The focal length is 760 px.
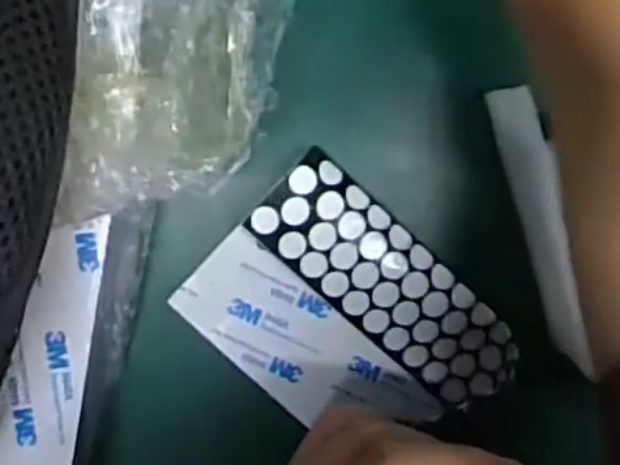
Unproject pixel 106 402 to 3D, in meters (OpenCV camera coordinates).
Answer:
(-0.077, 0.065, 0.290)

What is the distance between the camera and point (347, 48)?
0.935ft

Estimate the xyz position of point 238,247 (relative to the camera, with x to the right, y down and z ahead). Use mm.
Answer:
(-27, 6, 282)

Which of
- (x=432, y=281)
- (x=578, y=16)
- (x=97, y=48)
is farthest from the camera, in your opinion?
(x=432, y=281)

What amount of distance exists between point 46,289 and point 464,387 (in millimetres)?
156

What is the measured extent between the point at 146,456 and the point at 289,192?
121mm

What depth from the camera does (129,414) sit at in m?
0.296

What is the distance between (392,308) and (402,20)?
10.6 cm

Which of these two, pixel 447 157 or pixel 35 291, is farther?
pixel 447 157

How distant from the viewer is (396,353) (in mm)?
285

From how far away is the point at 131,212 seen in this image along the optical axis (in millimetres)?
258

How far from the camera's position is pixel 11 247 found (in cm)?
19.1

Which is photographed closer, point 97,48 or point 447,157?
point 97,48

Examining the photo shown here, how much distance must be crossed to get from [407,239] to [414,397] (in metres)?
0.064

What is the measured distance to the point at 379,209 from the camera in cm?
27.5

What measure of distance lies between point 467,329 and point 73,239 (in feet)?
0.471

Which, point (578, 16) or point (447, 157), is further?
point (447, 157)

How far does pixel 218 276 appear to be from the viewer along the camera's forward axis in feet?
0.933

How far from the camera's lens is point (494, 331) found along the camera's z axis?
28.3 cm

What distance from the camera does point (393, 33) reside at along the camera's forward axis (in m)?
0.282

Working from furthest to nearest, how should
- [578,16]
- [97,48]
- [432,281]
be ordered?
[432,281]
[97,48]
[578,16]

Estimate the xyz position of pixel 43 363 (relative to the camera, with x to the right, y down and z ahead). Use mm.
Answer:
(-87, 43, 249)

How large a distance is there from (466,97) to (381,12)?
44 mm
